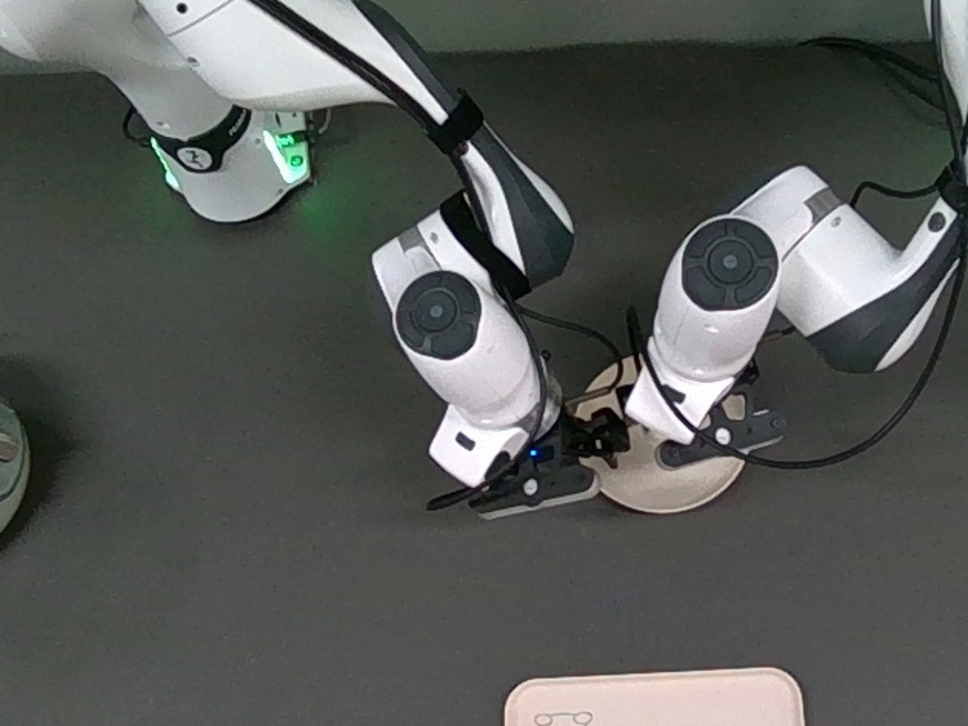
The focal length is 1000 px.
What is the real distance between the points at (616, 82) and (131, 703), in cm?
95.2
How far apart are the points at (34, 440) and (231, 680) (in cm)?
39.0
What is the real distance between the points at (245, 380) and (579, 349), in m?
0.397
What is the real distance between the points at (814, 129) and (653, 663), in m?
0.711
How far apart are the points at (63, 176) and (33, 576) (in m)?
0.550
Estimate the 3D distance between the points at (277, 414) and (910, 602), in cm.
74.6
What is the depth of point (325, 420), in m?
1.164
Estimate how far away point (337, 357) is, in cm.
119.4
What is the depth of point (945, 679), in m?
1.032
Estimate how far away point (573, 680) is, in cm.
104.4
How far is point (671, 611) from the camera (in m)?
1.072
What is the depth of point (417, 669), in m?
1.061
